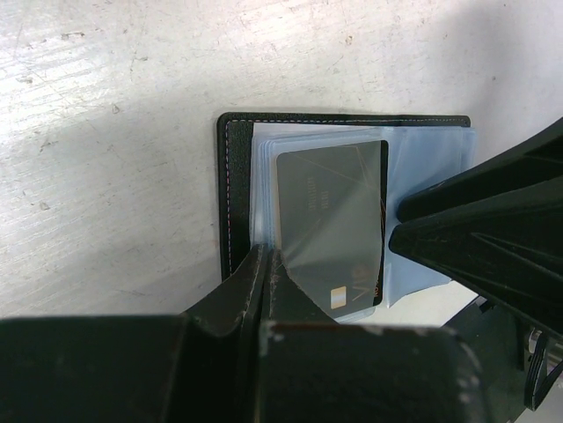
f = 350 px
| closest to lens, the point at x=471, y=247 or the point at x=523, y=94 | point at x=471, y=247 |
| the point at x=326, y=278 distance from lens (m) | 0.16 |
| 3D distance between the point at x=190, y=30 and the point at x=217, y=36 (m) | 0.01 |
| the point at x=217, y=36 camera range (m) | 0.13 |
| sensor-to-point at x=322, y=269 distance (m) | 0.16 |
